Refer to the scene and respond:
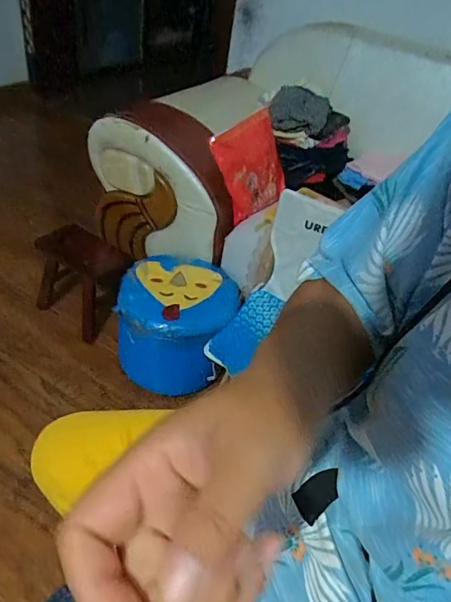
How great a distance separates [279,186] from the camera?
4.221ft

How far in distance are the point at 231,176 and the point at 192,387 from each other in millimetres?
554

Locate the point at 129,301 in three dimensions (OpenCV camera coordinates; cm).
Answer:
(-24.3, 0.1, 114.1)

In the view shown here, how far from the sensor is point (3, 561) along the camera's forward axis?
872mm

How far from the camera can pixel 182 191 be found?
123.3cm

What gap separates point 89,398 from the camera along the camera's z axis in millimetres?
1146

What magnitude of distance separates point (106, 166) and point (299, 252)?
64.5 centimetres

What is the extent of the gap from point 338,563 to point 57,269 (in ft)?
4.038

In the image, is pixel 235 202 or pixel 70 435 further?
pixel 235 202

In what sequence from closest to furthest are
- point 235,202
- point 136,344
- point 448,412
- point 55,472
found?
point 448,412
point 55,472
point 136,344
point 235,202

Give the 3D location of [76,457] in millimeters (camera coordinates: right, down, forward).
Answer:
(-190, 199, 576)

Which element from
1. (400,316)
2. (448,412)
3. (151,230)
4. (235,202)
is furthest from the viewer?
(151,230)

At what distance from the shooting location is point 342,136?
1.436 metres

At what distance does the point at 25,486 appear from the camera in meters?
1.027

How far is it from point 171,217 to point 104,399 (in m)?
0.516

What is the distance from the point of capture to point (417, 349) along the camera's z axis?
0.285 metres

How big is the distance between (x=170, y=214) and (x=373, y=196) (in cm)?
93.4

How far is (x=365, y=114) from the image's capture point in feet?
4.775

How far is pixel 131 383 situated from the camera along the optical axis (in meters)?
1.170

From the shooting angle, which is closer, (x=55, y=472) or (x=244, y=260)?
(x=55, y=472)

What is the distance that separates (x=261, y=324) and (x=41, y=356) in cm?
68.2

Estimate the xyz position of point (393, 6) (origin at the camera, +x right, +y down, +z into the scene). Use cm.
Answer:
(53.6, -93.9, 144.2)

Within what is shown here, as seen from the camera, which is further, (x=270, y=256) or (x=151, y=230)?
(x=151, y=230)
